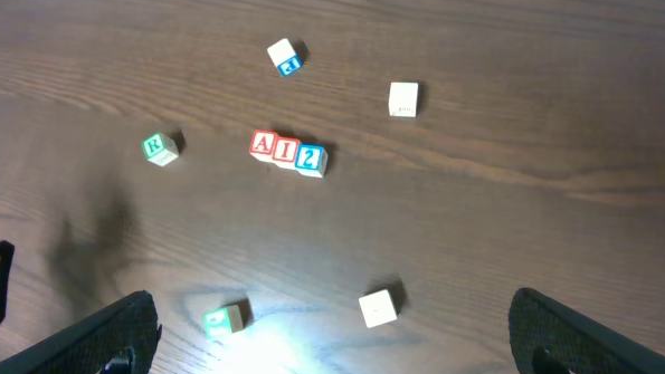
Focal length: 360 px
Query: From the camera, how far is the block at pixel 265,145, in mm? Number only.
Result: 432
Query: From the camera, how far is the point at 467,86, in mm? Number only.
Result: 428
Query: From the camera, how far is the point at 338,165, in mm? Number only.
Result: 439
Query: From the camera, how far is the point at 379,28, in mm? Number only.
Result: 470
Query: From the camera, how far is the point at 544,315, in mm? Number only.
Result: 78
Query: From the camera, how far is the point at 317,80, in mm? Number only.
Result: 472
